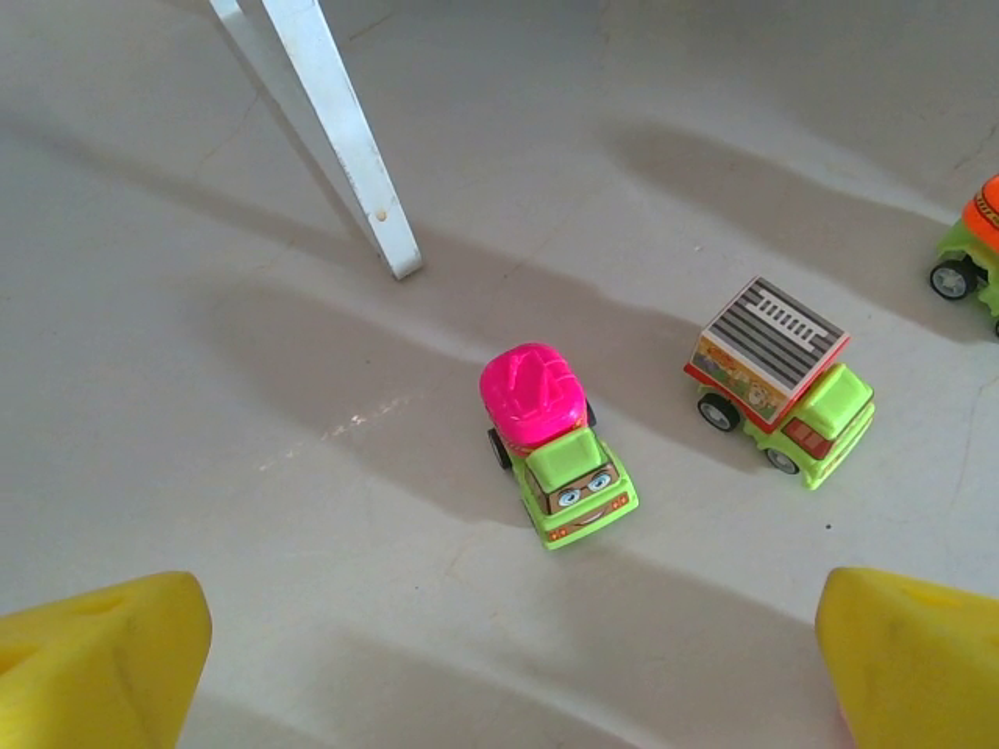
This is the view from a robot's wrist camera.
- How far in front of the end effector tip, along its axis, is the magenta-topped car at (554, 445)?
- 66 mm
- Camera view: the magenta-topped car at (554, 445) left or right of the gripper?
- right
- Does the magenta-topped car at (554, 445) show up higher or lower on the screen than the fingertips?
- higher
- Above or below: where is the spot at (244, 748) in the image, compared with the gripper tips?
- below
